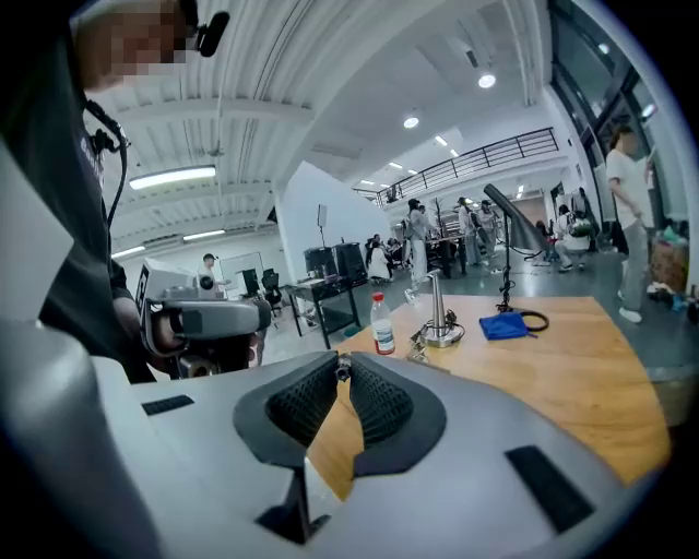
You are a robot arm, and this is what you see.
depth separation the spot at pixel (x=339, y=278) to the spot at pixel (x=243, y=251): 2.1 meters
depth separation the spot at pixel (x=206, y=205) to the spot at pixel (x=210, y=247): 0.7 meters
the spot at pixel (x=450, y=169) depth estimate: 4.2 meters
